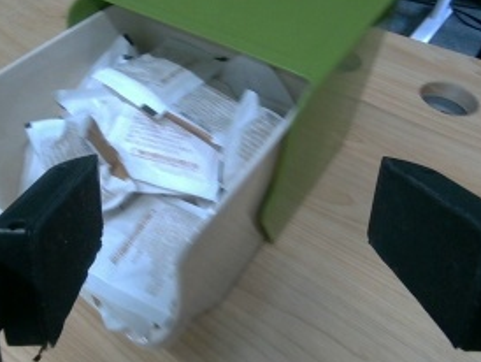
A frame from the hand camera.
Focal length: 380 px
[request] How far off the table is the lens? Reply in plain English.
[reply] The camera is at 22.2 centimeters.
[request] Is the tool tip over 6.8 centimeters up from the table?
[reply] Yep
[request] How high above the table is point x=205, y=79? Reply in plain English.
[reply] It's 9.1 centimeters up.
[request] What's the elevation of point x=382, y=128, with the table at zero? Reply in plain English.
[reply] It's 0.0 centimeters up.
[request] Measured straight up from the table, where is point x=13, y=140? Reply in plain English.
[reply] It's 7.5 centimeters up.
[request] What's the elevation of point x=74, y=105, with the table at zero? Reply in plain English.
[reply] It's 8.8 centimeters up.
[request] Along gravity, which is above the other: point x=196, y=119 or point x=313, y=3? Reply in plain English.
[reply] It's point x=313, y=3.
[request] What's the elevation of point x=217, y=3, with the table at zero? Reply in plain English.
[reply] Its height is 12.5 centimeters.
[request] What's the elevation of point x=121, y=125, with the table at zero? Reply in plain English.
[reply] Its height is 8.3 centimeters.
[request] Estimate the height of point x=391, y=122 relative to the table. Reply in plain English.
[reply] Its height is 0.0 centimeters.
